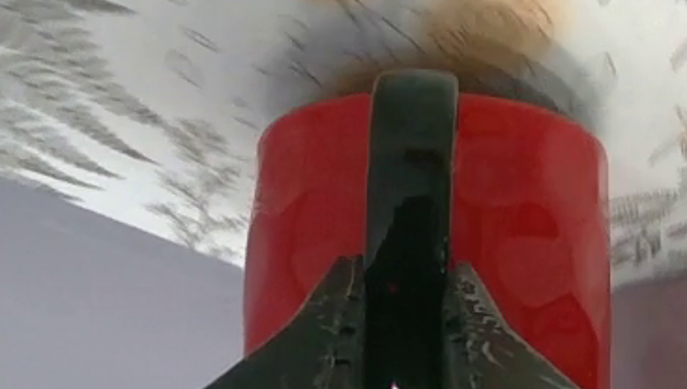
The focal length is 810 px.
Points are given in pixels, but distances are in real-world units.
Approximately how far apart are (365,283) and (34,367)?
0.718 ft

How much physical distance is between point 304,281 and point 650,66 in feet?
0.301

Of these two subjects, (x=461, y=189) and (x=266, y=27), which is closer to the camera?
(x=461, y=189)

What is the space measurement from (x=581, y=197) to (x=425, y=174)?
56 millimetres

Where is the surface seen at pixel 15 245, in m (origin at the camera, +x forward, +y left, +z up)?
(0.314, 0.122, -0.019)

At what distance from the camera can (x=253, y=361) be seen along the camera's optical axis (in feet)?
0.316

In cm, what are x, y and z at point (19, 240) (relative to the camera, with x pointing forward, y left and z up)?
(31.4, 12.1, -1.7)

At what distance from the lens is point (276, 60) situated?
7.79 inches

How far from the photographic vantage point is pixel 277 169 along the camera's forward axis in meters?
0.181

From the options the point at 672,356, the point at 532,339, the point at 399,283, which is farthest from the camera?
the point at 672,356

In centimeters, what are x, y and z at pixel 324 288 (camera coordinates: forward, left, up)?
(12.5, 0.3, -1.4)

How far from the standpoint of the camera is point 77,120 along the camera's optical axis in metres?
0.234

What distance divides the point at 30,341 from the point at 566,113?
21.8 centimetres

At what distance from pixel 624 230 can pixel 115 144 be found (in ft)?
0.510

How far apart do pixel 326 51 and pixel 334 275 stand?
76 millimetres

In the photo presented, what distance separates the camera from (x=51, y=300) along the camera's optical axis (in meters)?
0.318

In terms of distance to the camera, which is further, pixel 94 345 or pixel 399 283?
pixel 94 345

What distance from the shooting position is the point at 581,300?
0.162 metres

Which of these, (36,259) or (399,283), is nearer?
(399,283)

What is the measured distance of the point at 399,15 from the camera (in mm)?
177

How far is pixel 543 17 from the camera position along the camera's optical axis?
0.170m

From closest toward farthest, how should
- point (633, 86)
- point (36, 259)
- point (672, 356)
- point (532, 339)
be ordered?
point (532, 339) → point (633, 86) → point (672, 356) → point (36, 259)

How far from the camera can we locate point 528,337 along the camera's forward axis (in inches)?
6.06
